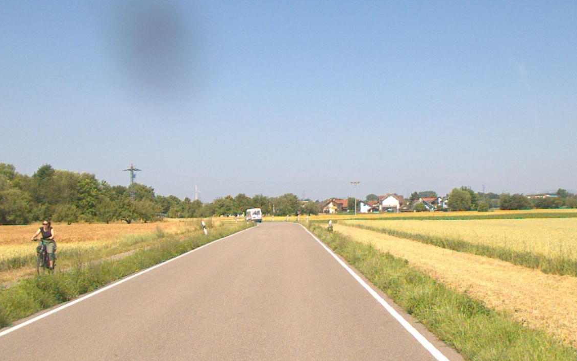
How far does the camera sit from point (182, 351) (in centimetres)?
895

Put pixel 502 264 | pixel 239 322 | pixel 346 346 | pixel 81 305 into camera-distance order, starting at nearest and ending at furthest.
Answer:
pixel 346 346, pixel 239 322, pixel 81 305, pixel 502 264

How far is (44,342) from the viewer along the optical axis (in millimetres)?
10105

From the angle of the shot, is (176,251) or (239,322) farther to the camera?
(176,251)

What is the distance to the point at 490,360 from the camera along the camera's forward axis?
26.1 ft

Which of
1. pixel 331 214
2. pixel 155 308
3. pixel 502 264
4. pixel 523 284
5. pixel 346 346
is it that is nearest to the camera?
pixel 346 346

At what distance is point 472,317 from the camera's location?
1047 cm

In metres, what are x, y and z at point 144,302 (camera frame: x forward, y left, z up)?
(14.34, 2.51, -2.02)

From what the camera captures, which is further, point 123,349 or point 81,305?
point 81,305

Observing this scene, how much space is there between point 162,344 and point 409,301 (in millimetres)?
4684

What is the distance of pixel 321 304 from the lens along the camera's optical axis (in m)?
13.5

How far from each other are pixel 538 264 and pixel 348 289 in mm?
12800

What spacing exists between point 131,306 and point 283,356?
574 centimetres

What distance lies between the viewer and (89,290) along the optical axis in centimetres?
1689

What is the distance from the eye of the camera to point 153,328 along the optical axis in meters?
10.9

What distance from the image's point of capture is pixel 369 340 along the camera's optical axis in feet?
32.1

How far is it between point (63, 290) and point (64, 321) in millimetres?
3087

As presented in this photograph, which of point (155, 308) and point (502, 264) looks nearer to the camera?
point (155, 308)

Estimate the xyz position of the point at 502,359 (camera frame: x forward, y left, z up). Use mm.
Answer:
(7813, -2057, -1632)

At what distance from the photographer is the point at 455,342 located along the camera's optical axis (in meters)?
9.42

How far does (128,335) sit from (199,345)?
146 cm

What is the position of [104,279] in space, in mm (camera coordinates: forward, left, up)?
(19092, 4245, -2180)

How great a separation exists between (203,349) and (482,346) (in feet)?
9.97
